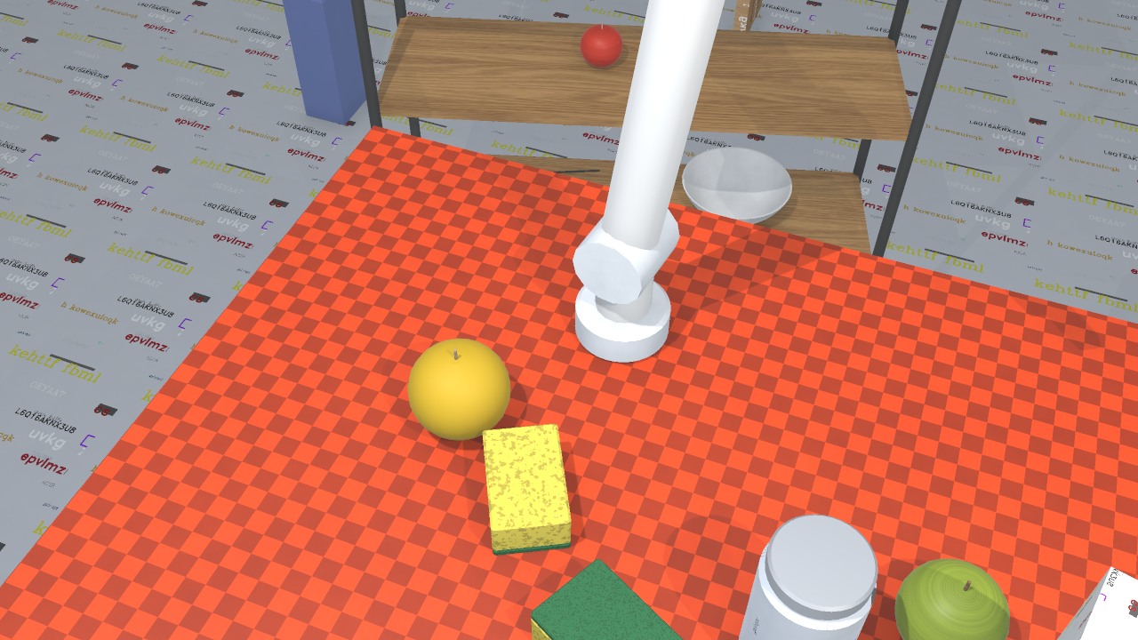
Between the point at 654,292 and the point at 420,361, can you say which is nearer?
the point at 420,361

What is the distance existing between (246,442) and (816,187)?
1.305 meters

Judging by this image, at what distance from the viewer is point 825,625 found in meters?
0.664

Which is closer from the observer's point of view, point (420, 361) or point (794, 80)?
point (420, 361)

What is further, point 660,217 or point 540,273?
point 540,273

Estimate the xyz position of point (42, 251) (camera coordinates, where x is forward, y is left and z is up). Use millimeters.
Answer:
(2249, 1071, 140)

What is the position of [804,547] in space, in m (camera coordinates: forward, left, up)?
(0.680, -0.144, -0.140)

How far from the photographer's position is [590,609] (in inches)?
29.71

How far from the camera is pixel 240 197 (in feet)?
7.745

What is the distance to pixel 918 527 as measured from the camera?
84.5 cm

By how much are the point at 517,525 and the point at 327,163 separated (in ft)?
5.843

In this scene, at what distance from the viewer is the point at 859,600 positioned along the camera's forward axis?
65.7 centimetres

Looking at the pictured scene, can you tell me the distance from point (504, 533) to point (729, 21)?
2.261 metres

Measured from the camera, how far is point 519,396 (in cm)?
92.7

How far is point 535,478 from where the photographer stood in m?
0.828

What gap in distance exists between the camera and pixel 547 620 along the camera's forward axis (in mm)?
749

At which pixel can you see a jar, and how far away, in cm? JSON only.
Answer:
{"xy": [812, 582], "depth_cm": 66.3}

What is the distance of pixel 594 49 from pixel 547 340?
815mm
